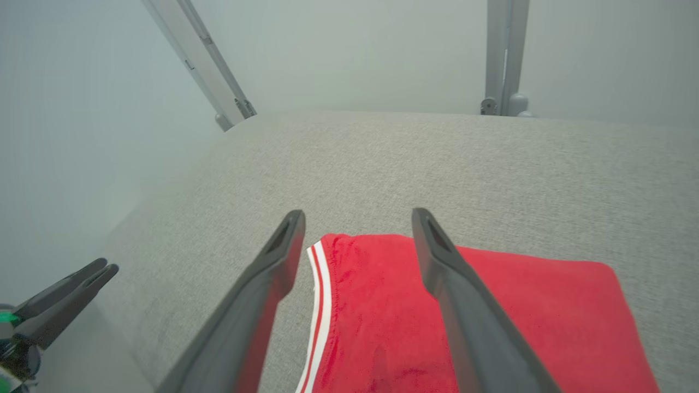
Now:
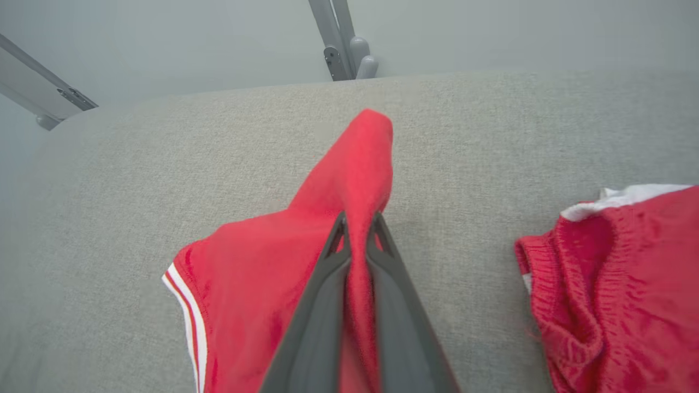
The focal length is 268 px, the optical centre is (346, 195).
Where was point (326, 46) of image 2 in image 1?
[486, 97]
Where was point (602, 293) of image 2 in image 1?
out of view
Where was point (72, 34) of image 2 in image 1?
[270, 58]
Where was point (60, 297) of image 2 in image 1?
[263, 234]
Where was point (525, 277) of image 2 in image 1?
out of view
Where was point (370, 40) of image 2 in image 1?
[531, 97]
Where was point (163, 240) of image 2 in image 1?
[371, 207]
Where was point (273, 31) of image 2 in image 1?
[440, 78]
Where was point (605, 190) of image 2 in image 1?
out of view
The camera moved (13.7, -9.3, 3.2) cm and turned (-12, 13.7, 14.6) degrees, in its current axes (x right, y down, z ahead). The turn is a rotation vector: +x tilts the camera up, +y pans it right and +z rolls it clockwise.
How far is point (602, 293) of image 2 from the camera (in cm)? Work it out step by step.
Match in image 1: out of view, so can't triangulate
Depth by eye ≈ 14.3 cm
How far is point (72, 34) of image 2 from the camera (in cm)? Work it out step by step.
Match in image 1: (270, 58)
Lens distortion: too large to triangulate
Depth by eye ≈ 61.6 cm
